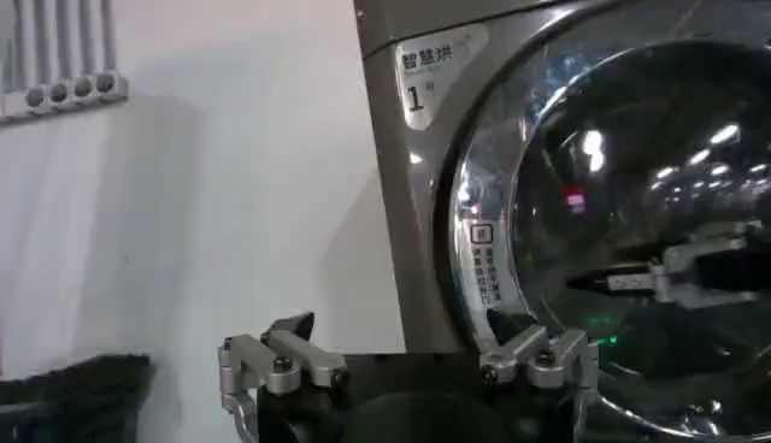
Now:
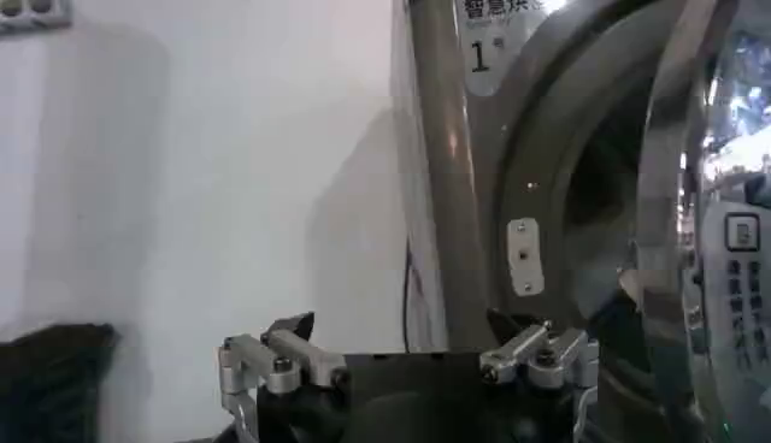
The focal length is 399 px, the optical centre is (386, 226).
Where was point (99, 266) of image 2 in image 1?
[140, 302]
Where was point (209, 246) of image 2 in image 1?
[234, 281]
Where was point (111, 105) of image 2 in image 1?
[155, 161]
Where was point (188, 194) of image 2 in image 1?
[217, 235]
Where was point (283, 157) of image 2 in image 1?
[299, 198]
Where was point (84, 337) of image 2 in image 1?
[125, 366]
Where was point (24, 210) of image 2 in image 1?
[83, 254]
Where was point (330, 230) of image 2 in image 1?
[342, 263]
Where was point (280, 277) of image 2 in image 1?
[297, 309]
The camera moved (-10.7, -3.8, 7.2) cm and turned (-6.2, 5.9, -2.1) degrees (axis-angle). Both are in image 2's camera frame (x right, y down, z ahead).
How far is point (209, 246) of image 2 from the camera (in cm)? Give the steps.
Same point in image 1: (234, 281)
Lens distortion: small
Corrected for the turn = (234, 281) rotated by (6.2, -5.9, 2.1) degrees = (185, 232)
Disparity in x = 185 - 209 = -24 px
Pixels from centre = 185 - 386 = -201 px
Depth = (focal length × move right - pixels from centre × move ahead) / disparity = (399 × (-10.7) - (-201) × 7.2) / (-24) = (-4269.3 - (-1447.2)) / (-24) = -2822.1 / (-24) = 117.6 cm
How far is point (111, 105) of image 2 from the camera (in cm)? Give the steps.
Same point in image 1: (155, 161)
Lens distortion: small
Corrected for the turn = (155, 161) rotated by (6.2, -5.9, 2.1) degrees = (93, 99)
Disparity in x = 93 - 111 = -18 px
Pixels from centre = 93 - 386 = -293 px
Depth = (focal length × move right - pixels from centre × move ahead) / disparity = (399 × (-10.7) - (-293) × 7.2) / (-18) = (-4269.3 - (-2109.6)) / (-18) = -2159.7 / (-18) = 120.0 cm
